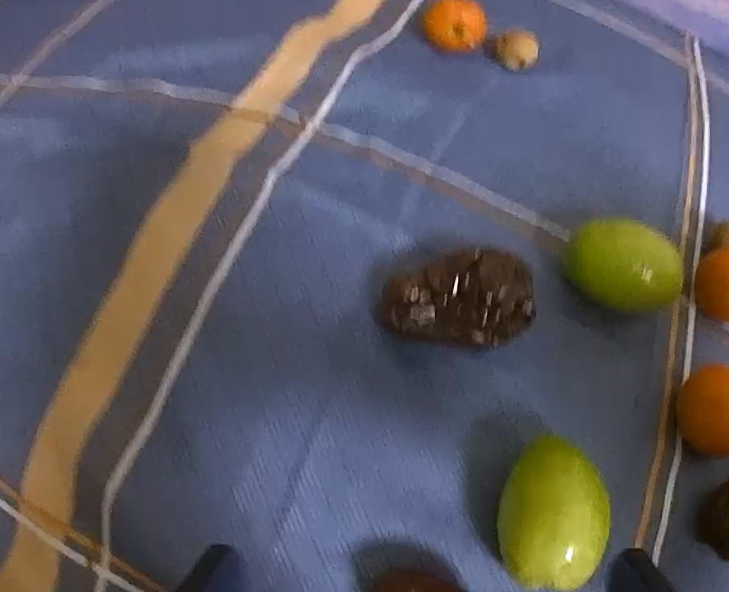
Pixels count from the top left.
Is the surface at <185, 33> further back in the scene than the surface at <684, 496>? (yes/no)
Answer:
Yes
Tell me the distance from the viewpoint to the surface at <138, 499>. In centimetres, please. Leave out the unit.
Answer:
15.5
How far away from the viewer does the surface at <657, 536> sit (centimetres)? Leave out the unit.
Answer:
15.4
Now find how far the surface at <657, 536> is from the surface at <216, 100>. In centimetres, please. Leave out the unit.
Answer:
28.4
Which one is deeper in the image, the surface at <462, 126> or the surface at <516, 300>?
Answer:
surface at <462, 126>
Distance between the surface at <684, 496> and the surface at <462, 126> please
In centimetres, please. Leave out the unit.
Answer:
19.7
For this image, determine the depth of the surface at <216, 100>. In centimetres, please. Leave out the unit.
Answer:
24.4
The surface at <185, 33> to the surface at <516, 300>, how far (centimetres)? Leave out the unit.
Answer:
26.1
